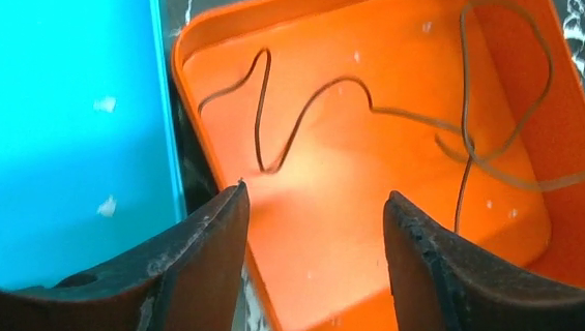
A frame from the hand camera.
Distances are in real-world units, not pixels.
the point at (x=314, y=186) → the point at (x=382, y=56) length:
3.3 in
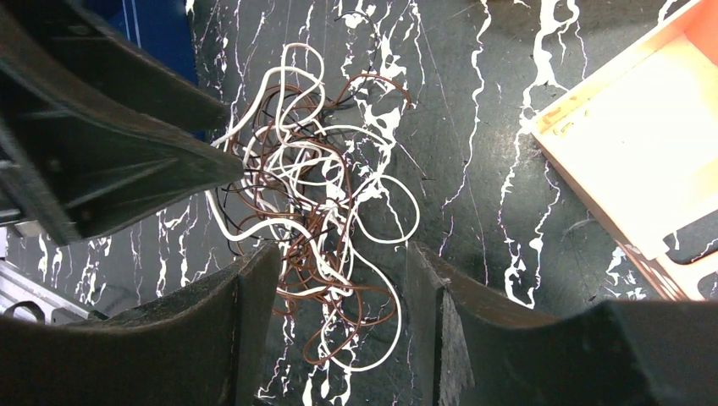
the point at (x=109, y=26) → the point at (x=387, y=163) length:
6.7 in
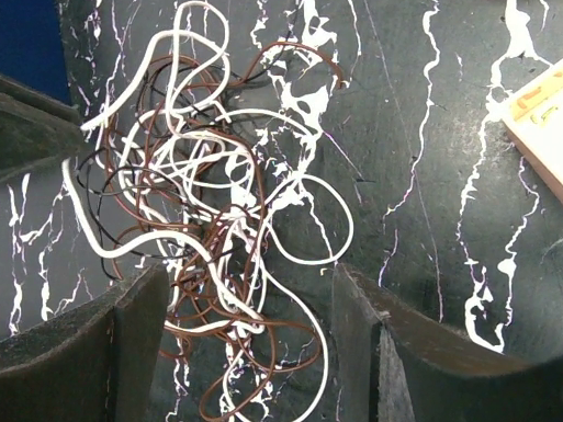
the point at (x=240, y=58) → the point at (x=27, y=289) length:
9.7 in
